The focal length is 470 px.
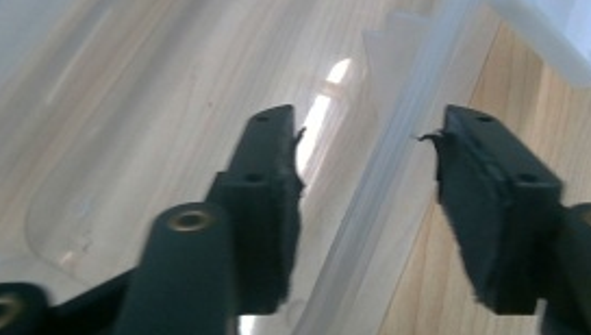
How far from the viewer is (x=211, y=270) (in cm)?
6.8

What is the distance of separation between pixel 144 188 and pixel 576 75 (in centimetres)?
18.2

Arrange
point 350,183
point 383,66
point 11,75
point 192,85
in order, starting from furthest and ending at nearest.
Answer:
point 11,75
point 192,85
point 383,66
point 350,183

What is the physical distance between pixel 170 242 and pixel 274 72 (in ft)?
0.556

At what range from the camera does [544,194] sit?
0.073 metres

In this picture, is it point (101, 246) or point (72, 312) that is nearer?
point (72, 312)

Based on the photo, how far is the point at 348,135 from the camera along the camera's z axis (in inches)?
8.18

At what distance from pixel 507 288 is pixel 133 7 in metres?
0.267

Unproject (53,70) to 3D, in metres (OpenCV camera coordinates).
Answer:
(-0.135, -0.055, 0.275)

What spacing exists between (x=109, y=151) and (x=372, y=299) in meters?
0.147

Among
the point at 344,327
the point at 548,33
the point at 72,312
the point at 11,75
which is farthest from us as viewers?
the point at 11,75

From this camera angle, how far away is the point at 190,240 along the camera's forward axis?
7.4 centimetres

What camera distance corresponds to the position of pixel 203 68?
24.6 cm

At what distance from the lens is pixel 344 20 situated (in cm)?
23.6

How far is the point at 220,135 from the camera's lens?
22.5cm

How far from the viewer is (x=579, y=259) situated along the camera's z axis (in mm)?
64

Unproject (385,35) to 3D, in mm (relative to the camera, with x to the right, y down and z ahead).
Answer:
(44, -64, 226)

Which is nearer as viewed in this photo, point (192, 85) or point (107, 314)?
point (107, 314)

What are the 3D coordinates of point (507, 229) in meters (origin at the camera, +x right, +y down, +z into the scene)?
(0.035, 0.010, 0.075)

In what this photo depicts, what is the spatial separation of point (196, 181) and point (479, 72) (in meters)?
0.136

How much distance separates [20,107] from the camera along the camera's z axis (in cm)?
26.9

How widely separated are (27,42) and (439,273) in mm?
269
